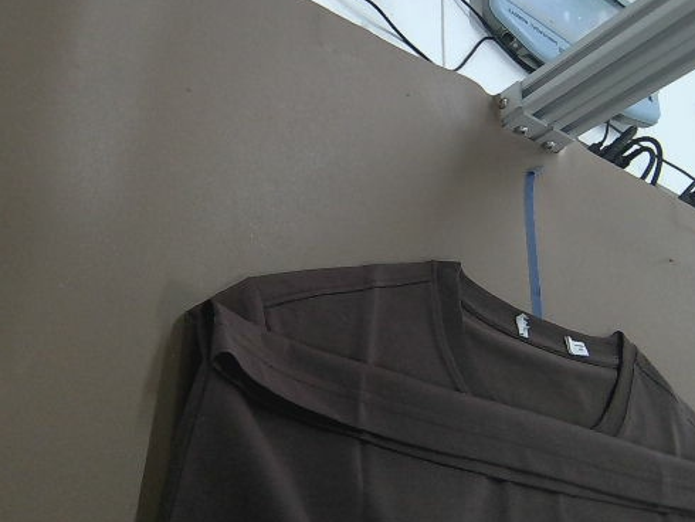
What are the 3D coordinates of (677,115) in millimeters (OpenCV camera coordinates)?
(483, -213, 971)

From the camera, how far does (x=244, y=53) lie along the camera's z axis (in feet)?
1.324

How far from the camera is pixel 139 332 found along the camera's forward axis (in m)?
0.309

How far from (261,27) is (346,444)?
26.2 centimetres

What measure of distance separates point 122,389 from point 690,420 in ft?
1.486

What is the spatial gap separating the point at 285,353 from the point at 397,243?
115 mm

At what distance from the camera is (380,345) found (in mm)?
387

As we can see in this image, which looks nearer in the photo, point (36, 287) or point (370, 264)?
point (36, 287)

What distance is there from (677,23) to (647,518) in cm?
33.3

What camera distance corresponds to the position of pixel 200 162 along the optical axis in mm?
359

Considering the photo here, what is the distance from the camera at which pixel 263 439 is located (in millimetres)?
325

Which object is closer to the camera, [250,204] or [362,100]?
[250,204]

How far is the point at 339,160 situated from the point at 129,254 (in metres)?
0.155

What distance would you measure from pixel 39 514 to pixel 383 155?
0.290 meters

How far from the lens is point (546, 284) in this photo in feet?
1.625

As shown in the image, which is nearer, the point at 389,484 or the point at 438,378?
the point at 389,484

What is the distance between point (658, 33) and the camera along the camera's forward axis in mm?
430

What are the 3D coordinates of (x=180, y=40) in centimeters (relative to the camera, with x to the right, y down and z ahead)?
(-9.7, -12.9, 37.9)

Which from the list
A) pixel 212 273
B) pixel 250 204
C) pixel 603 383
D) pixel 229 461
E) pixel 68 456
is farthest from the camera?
pixel 603 383

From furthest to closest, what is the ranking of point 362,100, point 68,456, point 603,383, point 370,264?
1. point 603,383
2. point 362,100
3. point 370,264
4. point 68,456

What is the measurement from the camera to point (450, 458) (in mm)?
387

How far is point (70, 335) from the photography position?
0.290 m

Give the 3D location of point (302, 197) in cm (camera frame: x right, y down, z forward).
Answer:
(-2.7, -3.8, 39.1)
